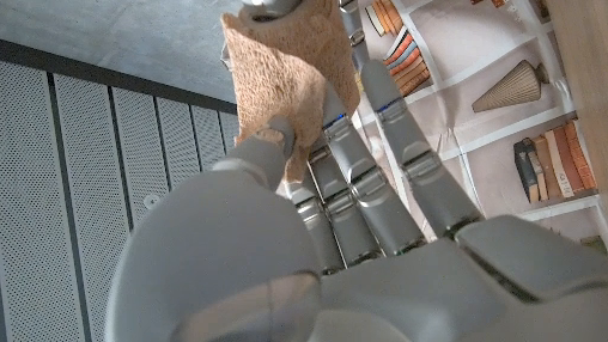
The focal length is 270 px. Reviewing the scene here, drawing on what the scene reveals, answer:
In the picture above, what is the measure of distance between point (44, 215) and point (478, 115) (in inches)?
57.02

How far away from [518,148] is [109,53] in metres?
1.544

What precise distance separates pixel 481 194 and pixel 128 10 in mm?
1306

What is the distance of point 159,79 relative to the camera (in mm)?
1521

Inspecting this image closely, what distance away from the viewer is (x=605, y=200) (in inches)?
16.82

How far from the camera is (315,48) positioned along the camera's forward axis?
5.48 inches

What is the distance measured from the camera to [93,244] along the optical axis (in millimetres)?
1140

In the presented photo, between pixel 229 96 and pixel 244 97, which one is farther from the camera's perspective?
pixel 229 96

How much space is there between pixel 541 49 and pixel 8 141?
1610 mm

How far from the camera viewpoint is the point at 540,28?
1.663ft

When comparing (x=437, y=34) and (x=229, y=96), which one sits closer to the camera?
(x=437, y=34)

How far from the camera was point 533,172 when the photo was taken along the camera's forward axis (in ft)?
1.658

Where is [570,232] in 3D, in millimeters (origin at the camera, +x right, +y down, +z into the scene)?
(523, 111, 471)

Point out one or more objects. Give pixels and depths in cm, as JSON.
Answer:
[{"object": "wrap", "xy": [289, 52], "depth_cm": 13.8}]

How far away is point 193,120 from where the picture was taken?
1670mm

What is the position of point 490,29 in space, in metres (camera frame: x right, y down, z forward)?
(0.399, -0.277, 0.556)

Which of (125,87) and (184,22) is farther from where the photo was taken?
(125,87)

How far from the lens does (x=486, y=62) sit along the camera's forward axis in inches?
22.20
